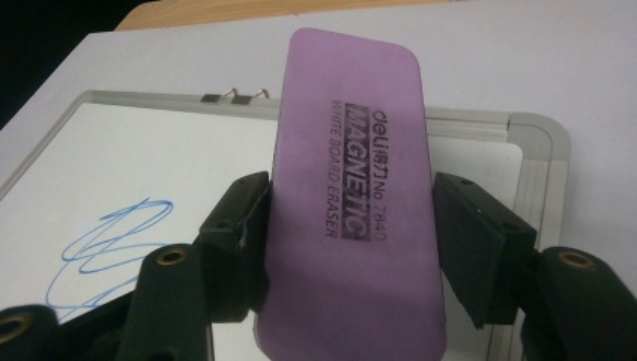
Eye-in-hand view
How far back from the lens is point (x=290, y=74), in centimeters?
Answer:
10.6 cm.
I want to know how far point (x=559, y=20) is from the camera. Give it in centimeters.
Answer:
19.3 cm.
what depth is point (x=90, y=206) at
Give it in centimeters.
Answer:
25.6 cm.
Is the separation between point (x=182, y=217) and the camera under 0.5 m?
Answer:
Yep.
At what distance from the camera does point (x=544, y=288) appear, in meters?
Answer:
0.060 m.
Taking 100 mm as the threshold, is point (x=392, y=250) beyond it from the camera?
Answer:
Nope.
